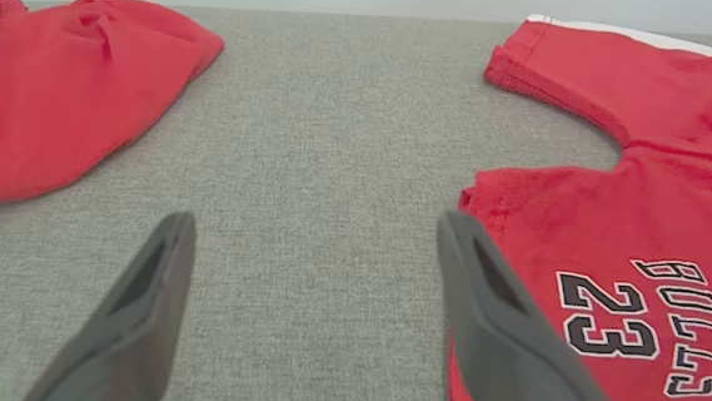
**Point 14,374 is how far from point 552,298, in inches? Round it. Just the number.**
7

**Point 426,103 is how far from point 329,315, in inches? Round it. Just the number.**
6

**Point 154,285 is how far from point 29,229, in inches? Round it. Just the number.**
7

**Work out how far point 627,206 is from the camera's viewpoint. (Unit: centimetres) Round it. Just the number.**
27

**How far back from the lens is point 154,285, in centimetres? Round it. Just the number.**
9

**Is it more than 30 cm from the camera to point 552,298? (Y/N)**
N

